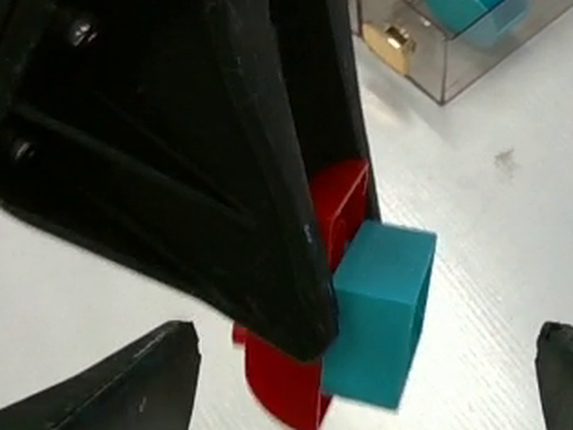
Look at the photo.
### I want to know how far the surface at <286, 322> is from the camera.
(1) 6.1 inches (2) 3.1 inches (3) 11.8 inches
1

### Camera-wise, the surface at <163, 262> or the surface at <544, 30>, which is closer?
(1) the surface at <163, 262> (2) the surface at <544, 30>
1

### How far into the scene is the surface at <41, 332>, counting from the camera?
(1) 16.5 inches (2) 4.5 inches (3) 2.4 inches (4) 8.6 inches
1

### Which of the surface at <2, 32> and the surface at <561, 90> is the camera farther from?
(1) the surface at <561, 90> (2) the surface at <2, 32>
1

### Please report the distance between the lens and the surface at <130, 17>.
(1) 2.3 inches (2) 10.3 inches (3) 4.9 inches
3

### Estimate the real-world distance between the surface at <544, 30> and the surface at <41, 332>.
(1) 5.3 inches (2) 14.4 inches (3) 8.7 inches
2

